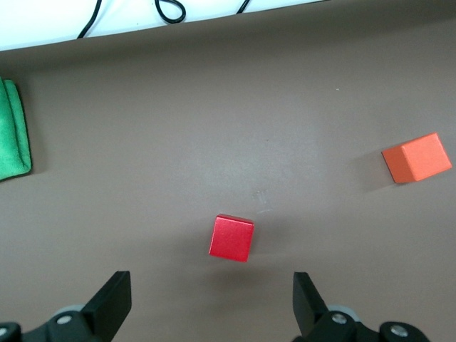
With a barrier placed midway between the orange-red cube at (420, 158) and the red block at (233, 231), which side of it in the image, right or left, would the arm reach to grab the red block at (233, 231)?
left
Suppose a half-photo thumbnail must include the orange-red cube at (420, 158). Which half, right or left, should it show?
right
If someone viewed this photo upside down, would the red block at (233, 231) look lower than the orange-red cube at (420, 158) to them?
no
